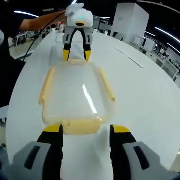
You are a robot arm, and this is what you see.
The distance from the white table near [149, 93] to the point at [58, 125] is 29.1 cm.
The point at [125, 71] is at a depth of 28.8 cm.
The actual distance between the point at [78, 63] and the point at [108, 92] is close to 15.1 cm.
The white table near [149, 93] appears at a camera distance of 22.4 cm.
